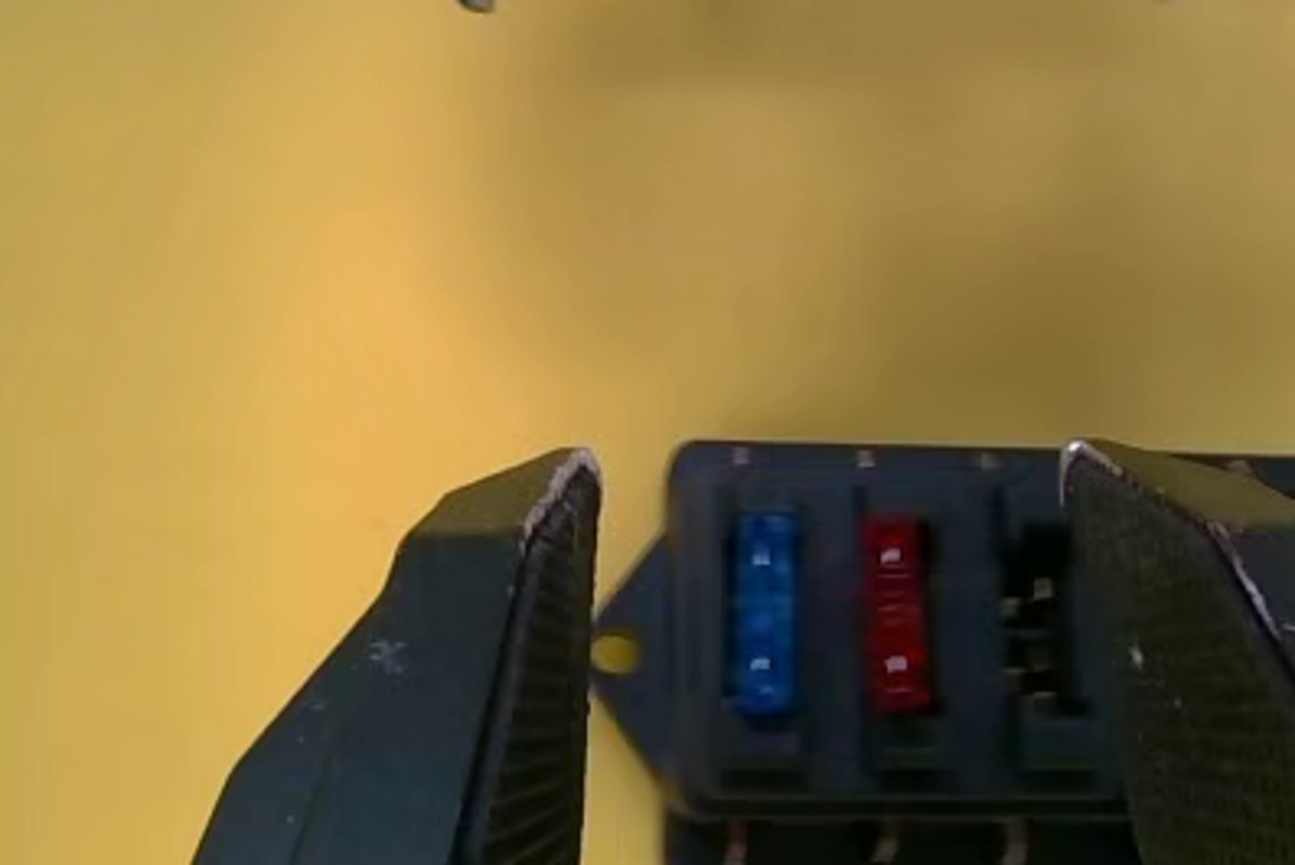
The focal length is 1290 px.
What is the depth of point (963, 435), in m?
0.166
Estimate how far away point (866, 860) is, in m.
0.139
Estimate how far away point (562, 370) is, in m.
0.165
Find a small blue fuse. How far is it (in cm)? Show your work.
Pixel: (761, 608)
Edges: (763, 514), (763, 719)
Span in pixels = 719 - 514 = 205 px
Physical span: about 2.1 cm
Depth = focal length * physical span / span in pixels = 1290 * 2.1 / 205 = 13.2 cm
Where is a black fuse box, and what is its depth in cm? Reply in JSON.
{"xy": [846, 660], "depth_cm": 13.4}
